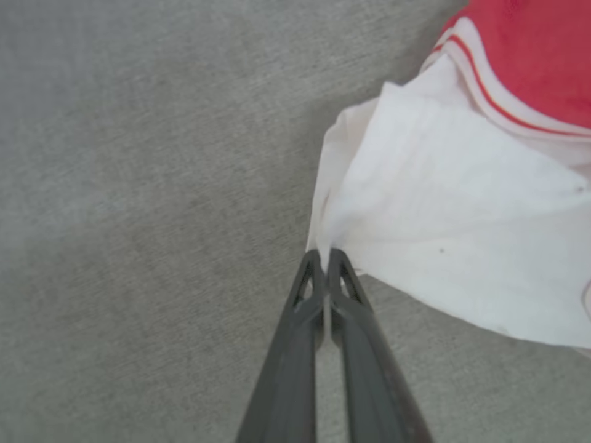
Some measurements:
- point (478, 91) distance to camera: 12 cm.
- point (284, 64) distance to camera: 16 cm.
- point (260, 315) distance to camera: 15 cm.
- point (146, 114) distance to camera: 17 cm.
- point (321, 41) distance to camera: 16 cm.
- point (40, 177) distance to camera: 18 cm.
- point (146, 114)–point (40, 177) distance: 7 cm.
